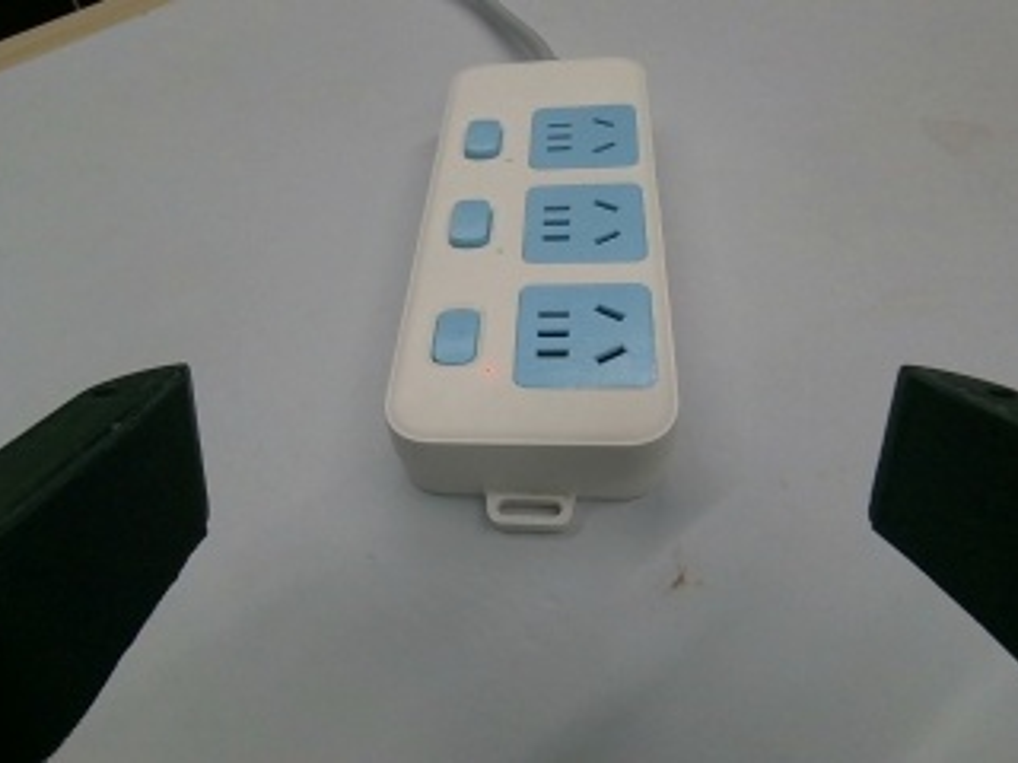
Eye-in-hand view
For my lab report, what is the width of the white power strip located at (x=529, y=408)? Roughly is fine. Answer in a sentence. My estimate is 7 cm.
